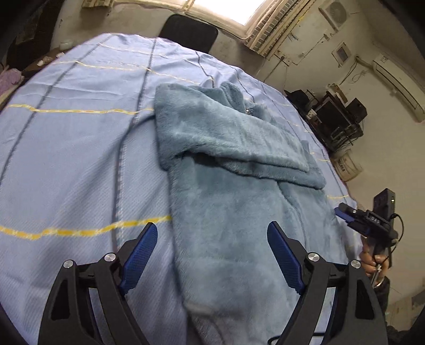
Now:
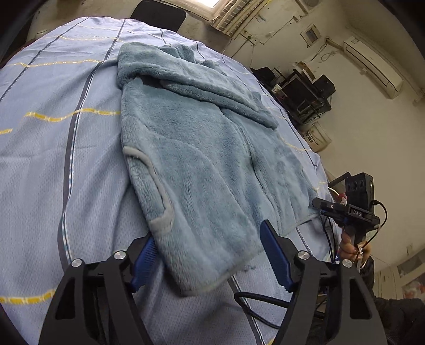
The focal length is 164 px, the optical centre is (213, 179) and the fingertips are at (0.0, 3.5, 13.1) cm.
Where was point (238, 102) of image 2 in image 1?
[294, 169]
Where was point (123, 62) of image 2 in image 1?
[165, 127]
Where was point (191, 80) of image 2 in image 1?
[252, 155]
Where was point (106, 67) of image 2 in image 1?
[140, 124]
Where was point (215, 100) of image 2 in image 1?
[275, 175]
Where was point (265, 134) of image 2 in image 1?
[316, 202]
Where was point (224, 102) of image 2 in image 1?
[283, 176]
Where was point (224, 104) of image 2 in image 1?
[282, 178]
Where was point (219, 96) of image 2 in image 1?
[278, 168]
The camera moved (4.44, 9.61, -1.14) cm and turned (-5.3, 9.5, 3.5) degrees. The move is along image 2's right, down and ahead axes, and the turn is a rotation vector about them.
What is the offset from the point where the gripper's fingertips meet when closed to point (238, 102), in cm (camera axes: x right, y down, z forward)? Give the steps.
Same point in image 1: (294, 169)
Lens distortion: too large to triangulate
Estimated depth ≈ 28.0 cm
Right of the camera ≈ 4.7 cm
Down from the camera ≈ -14.6 cm
Offset = (right, down, depth) − fingertips = (4.7, -14.6, 28.0) − (0.0, 3.5, 13.1) = (4.7, -18.1, 14.9) cm
If I closed now, would that point be between the fingertips? no
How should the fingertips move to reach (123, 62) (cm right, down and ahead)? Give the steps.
Same point in image 1: (165, 127)
Lens distortion: too large to triangulate
Estimated depth ≈ 16.0 cm
Right of the camera ≈ -12.6 cm
Down from the camera ≈ -16.5 cm
Offset = (right, down, depth) − fingertips = (-12.6, -16.5, 16.0) − (0.0, 3.5, 13.1) = (-12.6, -20.0, 2.9) cm
If I closed now, would that point be between the fingertips? no
